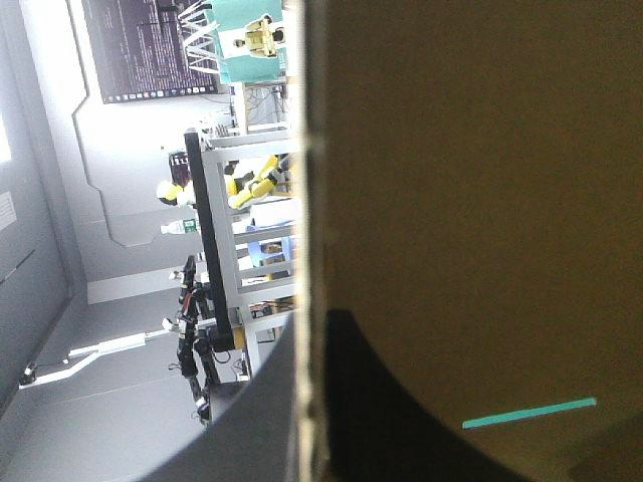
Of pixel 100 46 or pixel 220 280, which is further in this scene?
pixel 100 46

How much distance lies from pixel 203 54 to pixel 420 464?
125.55 inches

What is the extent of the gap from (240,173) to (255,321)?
1.737 meters

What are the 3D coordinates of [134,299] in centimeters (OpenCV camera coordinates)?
(-188.3, 86.2, 513.9)

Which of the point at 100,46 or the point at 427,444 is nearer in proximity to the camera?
the point at 427,444

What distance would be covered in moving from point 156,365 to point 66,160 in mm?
2147

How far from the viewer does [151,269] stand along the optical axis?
5230 mm

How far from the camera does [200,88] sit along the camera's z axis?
4.937 m

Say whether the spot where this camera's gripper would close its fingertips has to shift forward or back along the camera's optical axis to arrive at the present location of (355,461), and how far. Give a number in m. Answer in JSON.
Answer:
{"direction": "back", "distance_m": 0.057}

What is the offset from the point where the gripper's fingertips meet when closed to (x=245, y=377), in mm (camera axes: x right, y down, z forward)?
(-300, 642, 1962)

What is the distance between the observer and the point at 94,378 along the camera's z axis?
4.124 m

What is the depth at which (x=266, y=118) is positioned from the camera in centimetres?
491.9

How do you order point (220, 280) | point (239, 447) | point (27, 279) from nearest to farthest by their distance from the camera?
point (239, 447)
point (220, 280)
point (27, 279)

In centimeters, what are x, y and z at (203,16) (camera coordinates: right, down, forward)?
(-63.1, -110.9, 277.4)

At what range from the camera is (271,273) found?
2.869m

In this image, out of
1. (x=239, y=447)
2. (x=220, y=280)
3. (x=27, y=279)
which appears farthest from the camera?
(x=27, y=279)

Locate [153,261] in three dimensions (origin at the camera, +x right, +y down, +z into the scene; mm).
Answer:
(-1717, 477, 5221)

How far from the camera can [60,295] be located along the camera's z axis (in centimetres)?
487.3

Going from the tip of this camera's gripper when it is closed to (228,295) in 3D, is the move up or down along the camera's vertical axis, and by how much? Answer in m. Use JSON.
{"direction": "down", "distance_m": 0.276}

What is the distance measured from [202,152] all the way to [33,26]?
369.5cm

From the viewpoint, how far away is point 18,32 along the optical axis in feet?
14.418

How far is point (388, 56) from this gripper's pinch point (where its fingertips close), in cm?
7.9

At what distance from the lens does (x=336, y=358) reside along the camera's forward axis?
93 millimetres

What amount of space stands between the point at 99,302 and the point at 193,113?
7.072ft

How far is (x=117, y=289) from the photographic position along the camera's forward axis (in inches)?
203.26

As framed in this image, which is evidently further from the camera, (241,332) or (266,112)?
(266,112)

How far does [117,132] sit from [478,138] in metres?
5.156
